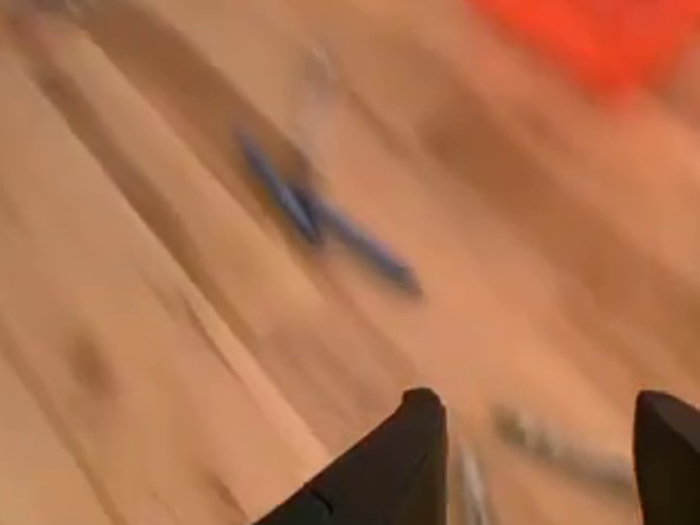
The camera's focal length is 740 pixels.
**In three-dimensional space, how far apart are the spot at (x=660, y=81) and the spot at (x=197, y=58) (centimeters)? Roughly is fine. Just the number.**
27

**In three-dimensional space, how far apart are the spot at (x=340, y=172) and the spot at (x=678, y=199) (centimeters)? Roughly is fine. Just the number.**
17

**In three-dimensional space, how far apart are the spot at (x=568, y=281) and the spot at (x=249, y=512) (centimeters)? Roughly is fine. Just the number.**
17

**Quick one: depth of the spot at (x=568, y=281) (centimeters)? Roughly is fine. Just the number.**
32

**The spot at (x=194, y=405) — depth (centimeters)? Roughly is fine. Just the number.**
36

